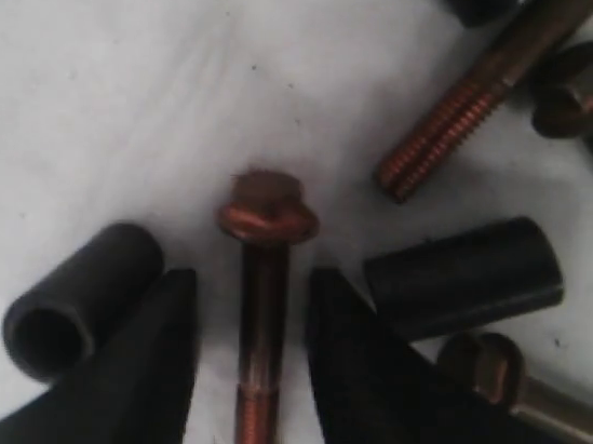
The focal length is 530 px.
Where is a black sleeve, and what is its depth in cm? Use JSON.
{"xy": [79, 298], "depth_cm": 8.8}
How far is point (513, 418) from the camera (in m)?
0.065
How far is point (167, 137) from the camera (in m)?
0.113
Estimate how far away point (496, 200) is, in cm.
11.3
